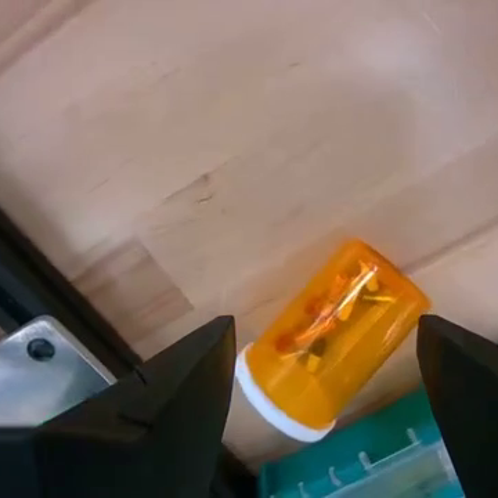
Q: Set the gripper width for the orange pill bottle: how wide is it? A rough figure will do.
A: 0.04m
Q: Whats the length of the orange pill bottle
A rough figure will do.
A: 0.07m
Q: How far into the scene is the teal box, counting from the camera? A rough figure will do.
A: 0.18m
